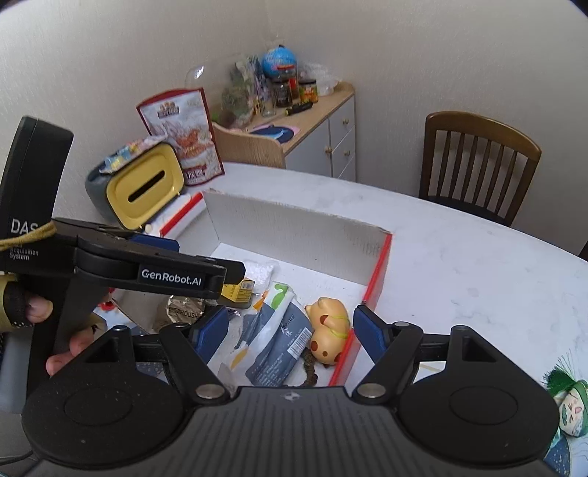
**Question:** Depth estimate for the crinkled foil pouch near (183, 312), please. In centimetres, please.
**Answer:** About 32.2 centimetres from the camera.

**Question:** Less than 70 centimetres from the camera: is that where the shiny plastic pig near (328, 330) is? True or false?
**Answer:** True.

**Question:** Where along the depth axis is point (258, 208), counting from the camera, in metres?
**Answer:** Close to 0.365 metres.

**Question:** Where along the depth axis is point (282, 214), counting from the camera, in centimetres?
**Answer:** Close to 35.1 centimetres.

